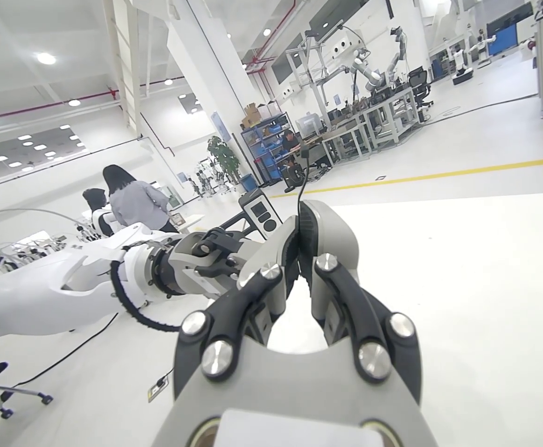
[request] How far away from the viewer does the spot at x=437, y=225 sit?
[reply] 45 cm
[request] Is the spot at x=161, y=336 more than 100 cm from where the picture was taken?
[reply] Yep
[request] Find the depth of the spot at x=260, y=163.
[reply] 509 cm
